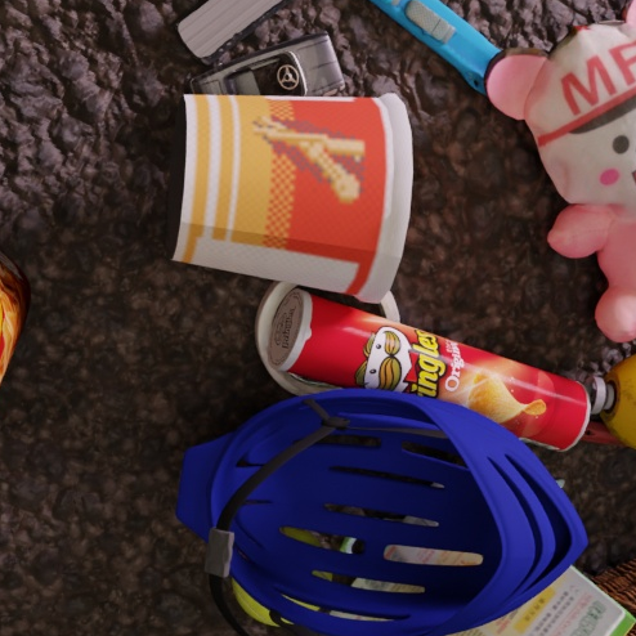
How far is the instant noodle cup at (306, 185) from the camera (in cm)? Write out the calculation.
Edge pixels: (179, 197), (411, 197)
True size parallel to the image plane ≈ 13.6 cm
Apparent size = 411 - 179 = 232 px
Focal length ≈ 1180 px
Distance from the camera = focal length · true size / apparent size = 1180 · 13.6 / 232 = 69.2 cm
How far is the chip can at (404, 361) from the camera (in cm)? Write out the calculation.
Edge pixels: (256, 325), (585, 434)
True size parallel to the image plane ≈ 22.5 cm
Apparent size = √((585 - 256)² + (434 - 325)²) = 347 px
Distance from the camera = focal length · true size / apparent size = 1180 · 22.5 / 347 = 76.5 cm
